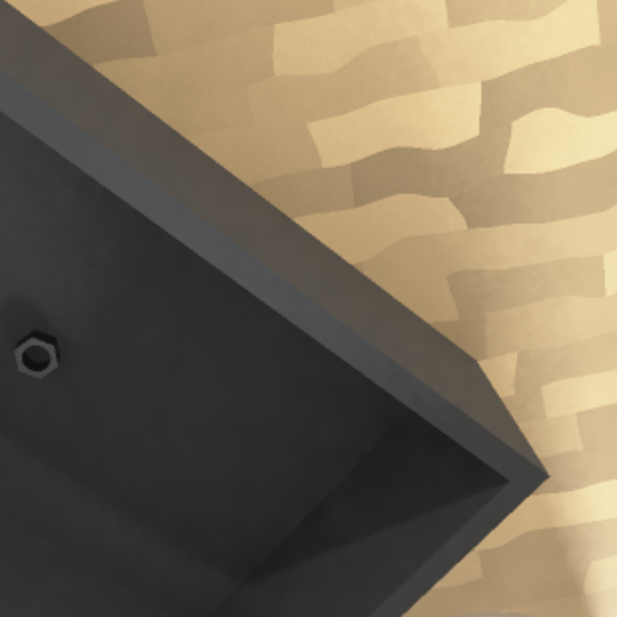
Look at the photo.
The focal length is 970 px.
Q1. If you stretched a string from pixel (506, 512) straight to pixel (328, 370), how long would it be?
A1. 6.0 cm.

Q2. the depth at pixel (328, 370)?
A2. 24.4 cm.

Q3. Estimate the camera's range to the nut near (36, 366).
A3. 23.1 cm.

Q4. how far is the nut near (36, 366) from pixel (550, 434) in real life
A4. 13.4 cm.

